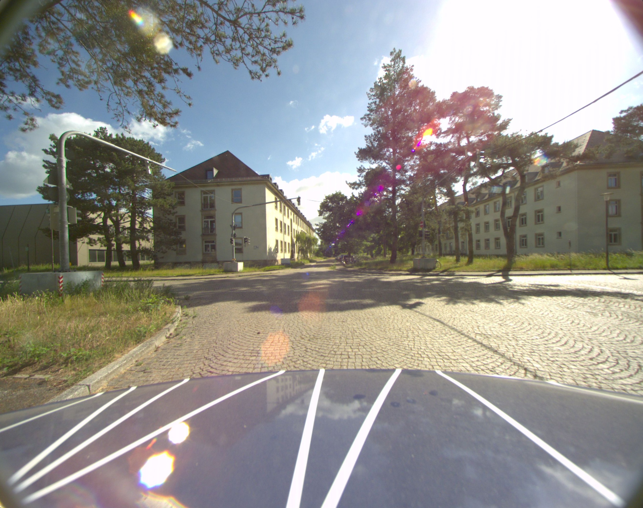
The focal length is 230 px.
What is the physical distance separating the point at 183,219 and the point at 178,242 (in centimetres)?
1005

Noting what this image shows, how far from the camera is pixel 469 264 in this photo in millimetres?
22438

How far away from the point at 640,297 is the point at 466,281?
5813 mm

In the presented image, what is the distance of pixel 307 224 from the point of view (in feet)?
236

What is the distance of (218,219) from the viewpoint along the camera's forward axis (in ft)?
104

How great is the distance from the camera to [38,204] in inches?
1326

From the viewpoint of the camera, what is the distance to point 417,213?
21.3m

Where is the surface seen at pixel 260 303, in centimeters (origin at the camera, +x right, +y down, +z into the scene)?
(-226, 169, 818)

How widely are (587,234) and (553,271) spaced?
20.9 m

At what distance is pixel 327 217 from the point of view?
143ft

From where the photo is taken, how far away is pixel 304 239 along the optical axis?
50.0 metres

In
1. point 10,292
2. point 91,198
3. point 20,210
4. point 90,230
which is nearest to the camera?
point 10,292

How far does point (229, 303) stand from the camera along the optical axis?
8.15 m

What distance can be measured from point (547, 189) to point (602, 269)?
23.0 metres

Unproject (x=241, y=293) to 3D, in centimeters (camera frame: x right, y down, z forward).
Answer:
(-372, 169, 1030)

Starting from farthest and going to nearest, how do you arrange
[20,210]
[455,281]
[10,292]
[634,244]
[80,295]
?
[20,210] → [634,244] → [455,281] → [10,292] → [80,295]

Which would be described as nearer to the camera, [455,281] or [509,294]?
[509,294]

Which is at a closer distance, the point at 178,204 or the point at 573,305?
the point at 573,305

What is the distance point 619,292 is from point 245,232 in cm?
3237

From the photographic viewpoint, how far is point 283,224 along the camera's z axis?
4040cm

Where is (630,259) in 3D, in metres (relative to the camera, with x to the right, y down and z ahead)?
(24.41, 0.24, 17.92)

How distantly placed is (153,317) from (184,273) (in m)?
16.2

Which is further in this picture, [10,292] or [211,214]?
[211,214]
